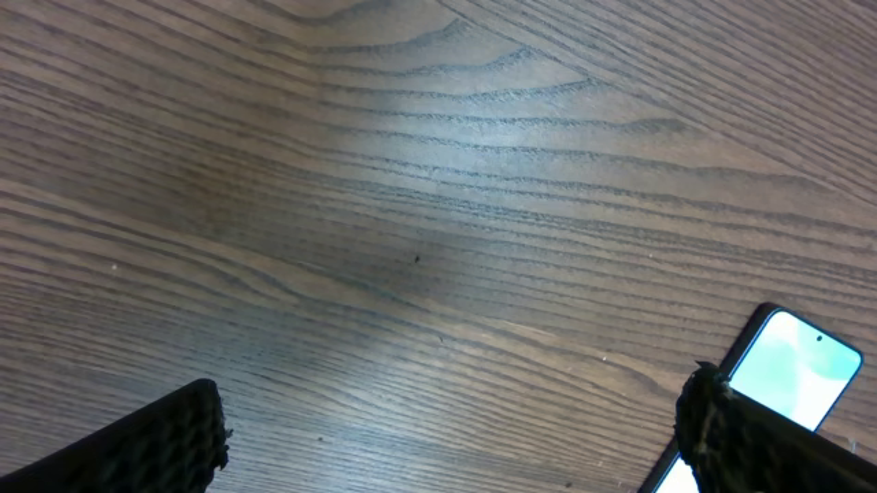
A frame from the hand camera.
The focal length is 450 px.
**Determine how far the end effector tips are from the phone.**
approx. 24.6 cm

